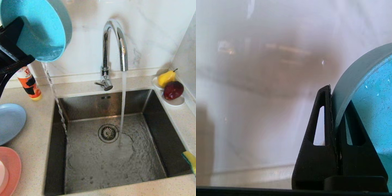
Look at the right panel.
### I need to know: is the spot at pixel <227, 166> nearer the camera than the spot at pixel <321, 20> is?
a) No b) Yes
a)

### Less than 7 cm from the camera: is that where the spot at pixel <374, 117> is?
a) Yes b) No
b)

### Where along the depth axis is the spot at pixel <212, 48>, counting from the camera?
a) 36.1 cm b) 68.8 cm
a)

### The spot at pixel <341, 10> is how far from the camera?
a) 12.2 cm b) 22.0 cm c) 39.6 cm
c)

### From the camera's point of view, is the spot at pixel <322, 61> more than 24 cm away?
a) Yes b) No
a)

